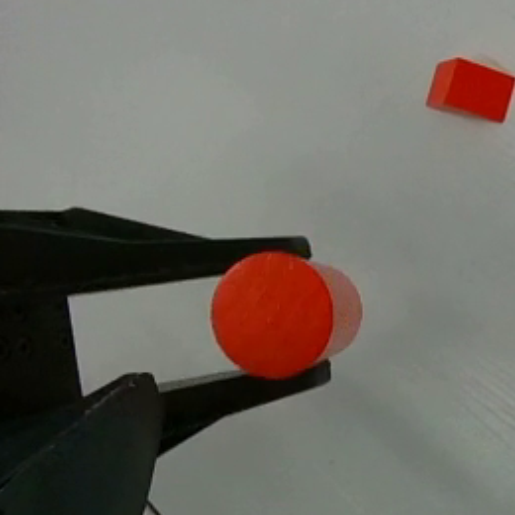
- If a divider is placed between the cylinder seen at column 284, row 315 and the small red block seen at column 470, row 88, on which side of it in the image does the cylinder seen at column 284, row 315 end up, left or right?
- left
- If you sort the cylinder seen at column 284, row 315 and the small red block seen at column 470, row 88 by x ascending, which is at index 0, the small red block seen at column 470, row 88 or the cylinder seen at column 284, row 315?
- the cylinder
